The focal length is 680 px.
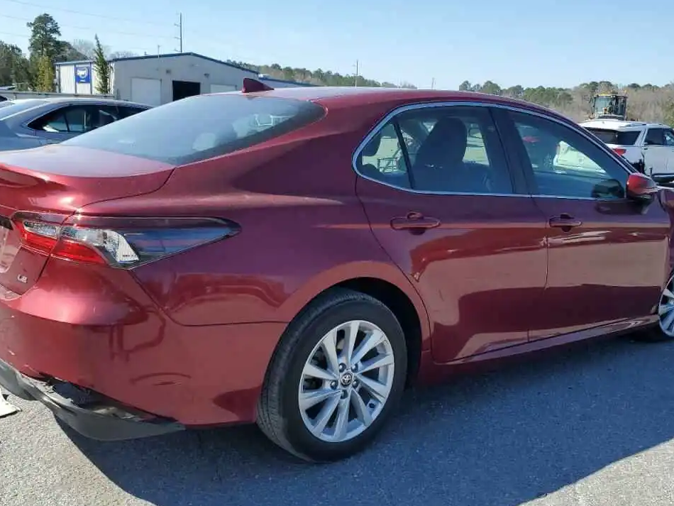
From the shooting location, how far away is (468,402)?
12.7ft

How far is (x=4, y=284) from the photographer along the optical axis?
2.77m

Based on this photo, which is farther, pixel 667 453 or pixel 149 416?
pixel 667 453

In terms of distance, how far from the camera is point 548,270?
3853 mm

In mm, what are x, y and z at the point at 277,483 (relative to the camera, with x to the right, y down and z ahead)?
(-257, 1000, 2954)

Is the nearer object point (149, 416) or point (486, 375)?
point (149, 416)

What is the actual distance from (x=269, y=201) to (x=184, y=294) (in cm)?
53

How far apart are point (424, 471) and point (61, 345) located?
1.66m

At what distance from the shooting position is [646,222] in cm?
448

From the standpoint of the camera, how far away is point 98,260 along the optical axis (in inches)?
96.9

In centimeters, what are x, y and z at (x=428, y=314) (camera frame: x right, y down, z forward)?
(45, 30, 332)

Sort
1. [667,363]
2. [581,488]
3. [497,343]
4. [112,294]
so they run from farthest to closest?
[667,363], [497,343], [581,488], [112,294]

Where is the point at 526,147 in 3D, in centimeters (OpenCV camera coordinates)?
(109, -60, 392)

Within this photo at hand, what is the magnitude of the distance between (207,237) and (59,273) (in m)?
0.55

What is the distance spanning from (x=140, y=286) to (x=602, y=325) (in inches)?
121

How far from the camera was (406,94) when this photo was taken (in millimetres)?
3559

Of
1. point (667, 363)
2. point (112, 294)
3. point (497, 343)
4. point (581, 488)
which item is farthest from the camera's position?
point (667, 363)

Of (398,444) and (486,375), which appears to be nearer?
(398,444)

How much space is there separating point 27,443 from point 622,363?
367cm

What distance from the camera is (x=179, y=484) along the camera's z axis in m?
2.93

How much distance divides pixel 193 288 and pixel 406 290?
1080mm

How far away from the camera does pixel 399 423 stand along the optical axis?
3.57m

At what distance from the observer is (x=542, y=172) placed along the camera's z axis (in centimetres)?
401
